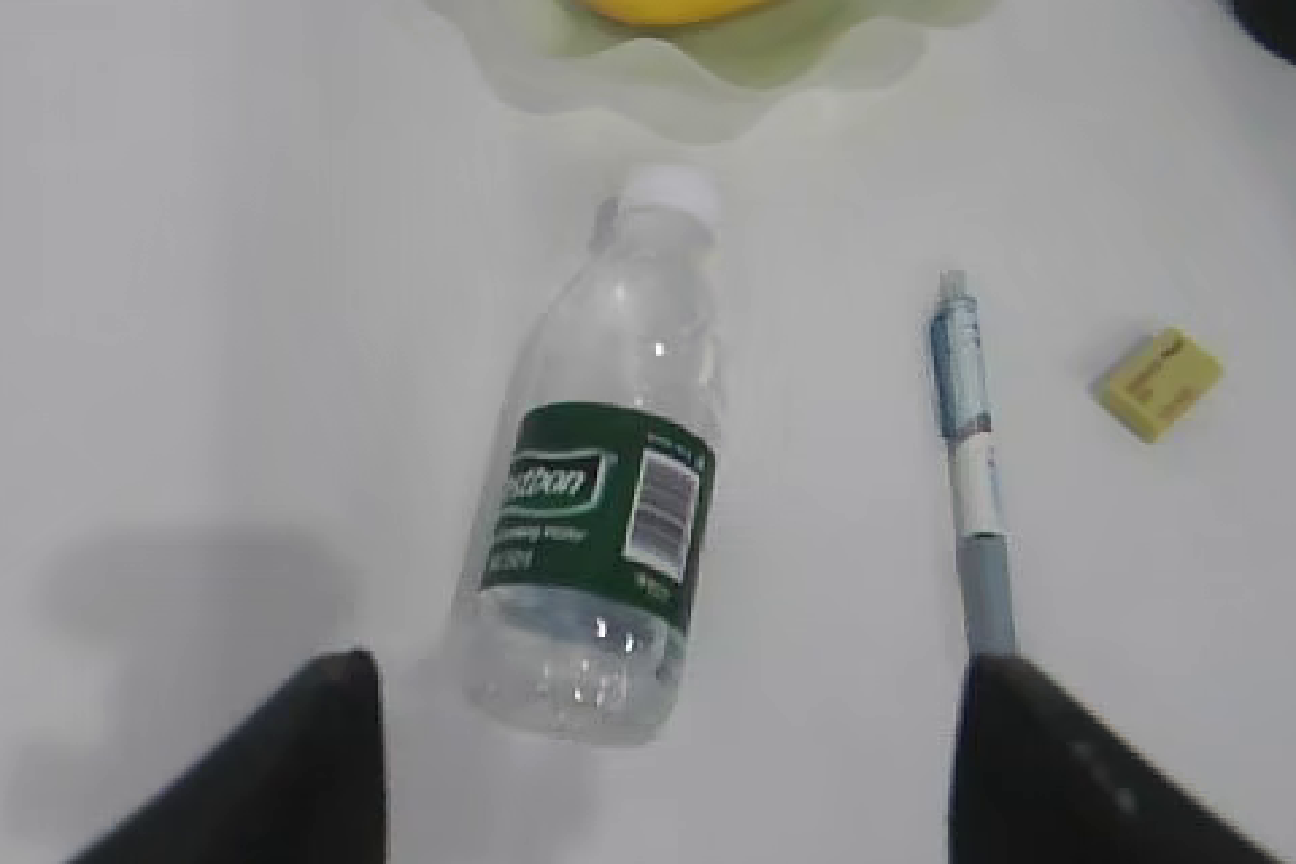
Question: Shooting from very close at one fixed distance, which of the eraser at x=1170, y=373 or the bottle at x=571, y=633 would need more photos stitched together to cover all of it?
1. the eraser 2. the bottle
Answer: 2

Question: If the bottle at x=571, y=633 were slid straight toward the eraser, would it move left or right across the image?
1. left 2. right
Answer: 2

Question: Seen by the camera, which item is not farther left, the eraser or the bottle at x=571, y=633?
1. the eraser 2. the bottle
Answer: 1

